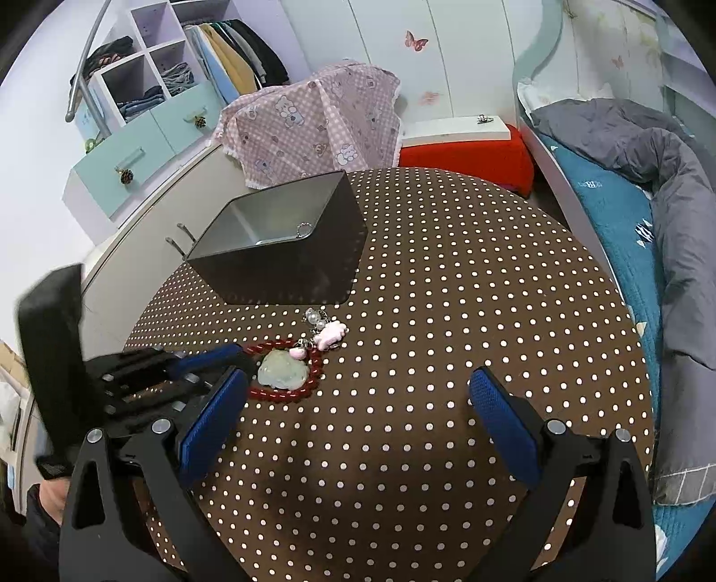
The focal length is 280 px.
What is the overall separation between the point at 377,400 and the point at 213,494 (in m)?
0.140

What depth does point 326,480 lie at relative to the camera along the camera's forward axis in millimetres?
133

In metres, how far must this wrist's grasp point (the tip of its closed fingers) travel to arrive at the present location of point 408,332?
0.064

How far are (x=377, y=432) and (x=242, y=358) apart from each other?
0.354 ft

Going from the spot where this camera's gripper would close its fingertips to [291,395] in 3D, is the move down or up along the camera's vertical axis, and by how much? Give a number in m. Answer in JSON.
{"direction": "down", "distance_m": 0.034}

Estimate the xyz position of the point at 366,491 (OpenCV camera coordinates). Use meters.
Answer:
(0.006, 0.109, 0.123)

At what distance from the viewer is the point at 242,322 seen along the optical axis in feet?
0.797

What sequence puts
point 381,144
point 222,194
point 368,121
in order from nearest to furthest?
point 222,194 → point 368,121 → point 381,144

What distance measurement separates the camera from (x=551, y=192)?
1.192m

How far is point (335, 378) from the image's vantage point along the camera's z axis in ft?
0.580

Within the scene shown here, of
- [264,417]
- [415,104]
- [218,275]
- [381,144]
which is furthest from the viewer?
[415,104]

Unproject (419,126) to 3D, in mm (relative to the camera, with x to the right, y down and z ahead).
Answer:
(343, -901, 1288)

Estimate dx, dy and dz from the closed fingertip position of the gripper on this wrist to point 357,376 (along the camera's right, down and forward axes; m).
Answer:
(0.000, 0.018, 0.045)

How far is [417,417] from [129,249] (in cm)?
87.8

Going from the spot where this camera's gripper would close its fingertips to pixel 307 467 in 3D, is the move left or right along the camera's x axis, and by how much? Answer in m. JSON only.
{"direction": "left", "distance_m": 0.030}

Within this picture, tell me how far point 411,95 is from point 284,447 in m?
1.658

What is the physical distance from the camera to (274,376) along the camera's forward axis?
18.8cm

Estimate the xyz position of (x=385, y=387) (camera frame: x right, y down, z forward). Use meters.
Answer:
(0.018, 0.059, 0.162)

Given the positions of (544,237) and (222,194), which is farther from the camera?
(222,194)

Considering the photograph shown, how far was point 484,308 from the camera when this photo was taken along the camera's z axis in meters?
0.175

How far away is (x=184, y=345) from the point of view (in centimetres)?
25.0

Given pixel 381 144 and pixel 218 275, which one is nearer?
pixel 218 275

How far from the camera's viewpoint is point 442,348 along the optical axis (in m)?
0.167

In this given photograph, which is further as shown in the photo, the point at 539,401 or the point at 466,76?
the point at 466,76

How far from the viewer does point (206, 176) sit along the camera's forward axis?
0.866 meters

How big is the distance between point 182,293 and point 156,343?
7.7 centimetres

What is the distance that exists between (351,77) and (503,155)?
0.777 metres
